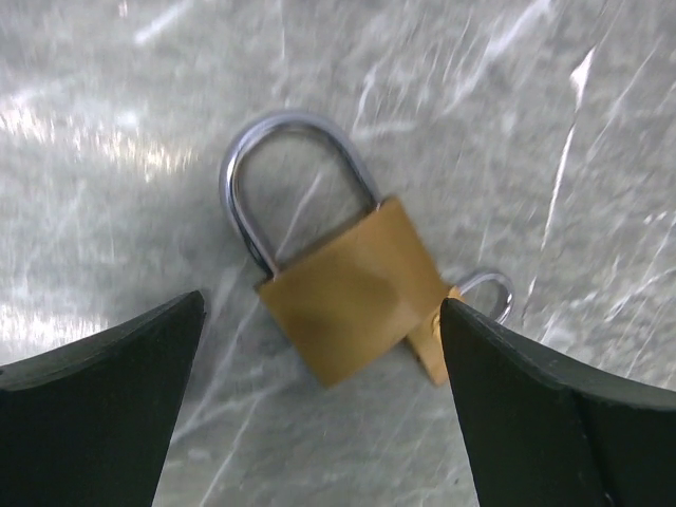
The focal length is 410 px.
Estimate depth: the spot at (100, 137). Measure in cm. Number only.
14.0

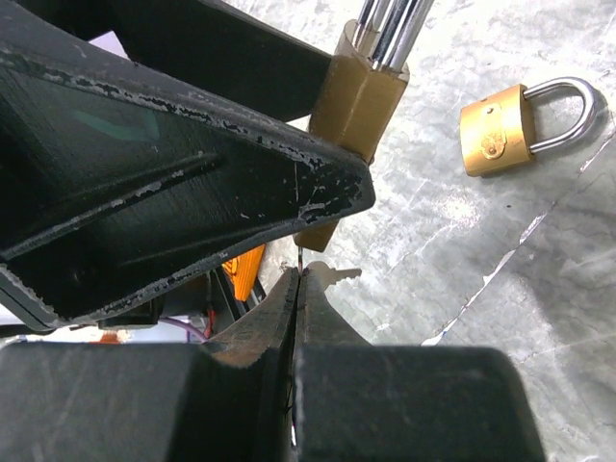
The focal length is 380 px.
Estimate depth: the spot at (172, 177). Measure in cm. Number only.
8.0

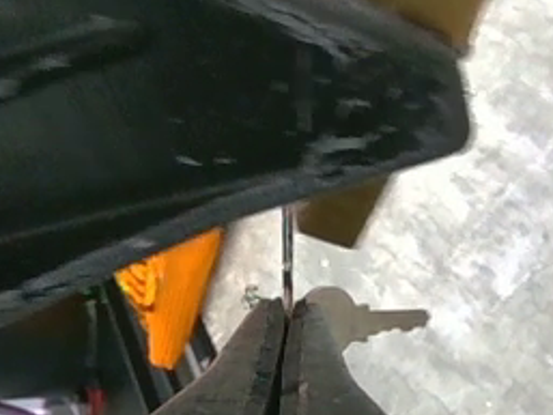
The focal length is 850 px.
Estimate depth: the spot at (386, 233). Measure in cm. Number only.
28.5

